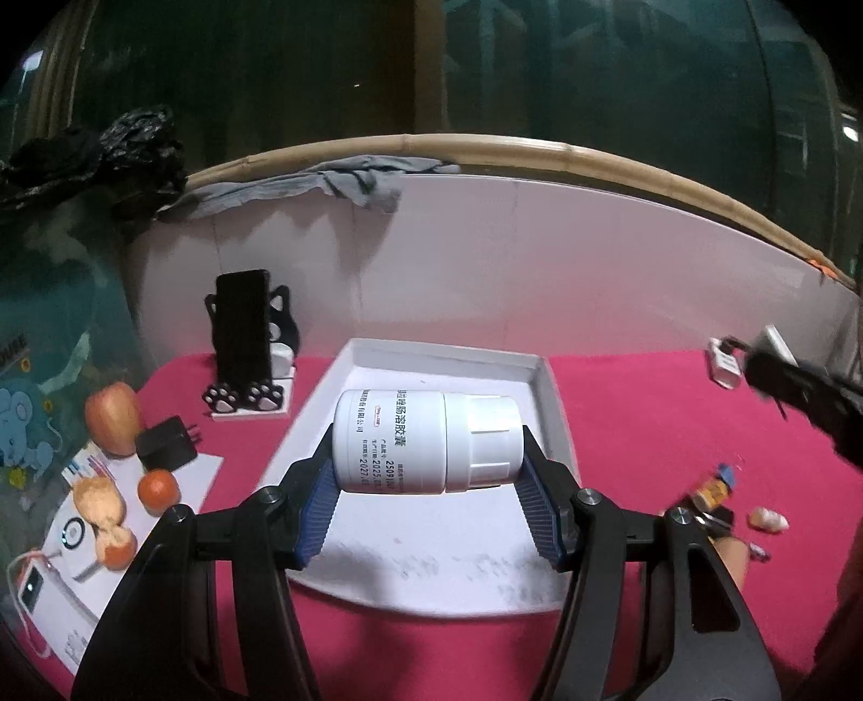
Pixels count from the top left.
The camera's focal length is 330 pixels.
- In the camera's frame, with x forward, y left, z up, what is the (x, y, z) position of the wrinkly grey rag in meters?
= (0.339, 0.068, 0.195)
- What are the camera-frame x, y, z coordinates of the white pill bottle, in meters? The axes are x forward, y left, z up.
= (0.093, 0.009, -0.026)
